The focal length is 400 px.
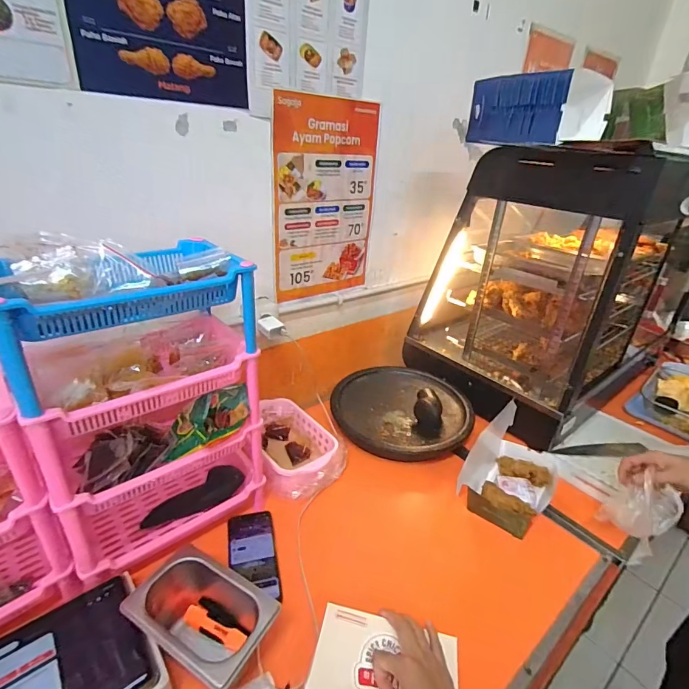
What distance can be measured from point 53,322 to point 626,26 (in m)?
1.993

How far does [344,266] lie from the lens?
3.621 ft

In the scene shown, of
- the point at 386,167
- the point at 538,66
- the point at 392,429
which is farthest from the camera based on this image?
the point at 538,66

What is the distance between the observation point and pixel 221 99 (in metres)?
0.755

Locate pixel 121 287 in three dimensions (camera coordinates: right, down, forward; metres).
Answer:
(-0.281, -0.072, 0.504)

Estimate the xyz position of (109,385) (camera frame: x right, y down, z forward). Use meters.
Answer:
(-0.319, 0.056, 0.541)

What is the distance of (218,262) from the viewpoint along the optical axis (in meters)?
0.588

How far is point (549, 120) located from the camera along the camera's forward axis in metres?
0.694

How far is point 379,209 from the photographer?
3.675 ft

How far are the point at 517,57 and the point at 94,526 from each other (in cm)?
159.2

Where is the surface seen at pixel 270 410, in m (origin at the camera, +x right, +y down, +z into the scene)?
(-0.175, 0.155, 0.939)

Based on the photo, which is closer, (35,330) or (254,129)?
(35,330)

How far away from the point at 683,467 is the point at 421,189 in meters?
0.910

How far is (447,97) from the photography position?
1114 mm

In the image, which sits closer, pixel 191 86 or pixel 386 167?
pixel 191 86

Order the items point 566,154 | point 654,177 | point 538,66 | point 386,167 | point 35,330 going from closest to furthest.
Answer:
1. point 35,330
2. point 654,177
3. point 566,154
4. point 386,167
5. point 538,66

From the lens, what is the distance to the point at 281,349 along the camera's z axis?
1056 millimetres

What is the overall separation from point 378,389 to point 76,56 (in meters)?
0.874

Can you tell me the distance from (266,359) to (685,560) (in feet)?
5.982

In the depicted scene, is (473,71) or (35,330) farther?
(473,71)

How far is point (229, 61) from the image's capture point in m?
0.736

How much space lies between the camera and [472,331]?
3.351 ft

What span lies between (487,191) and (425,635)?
0.832 meters
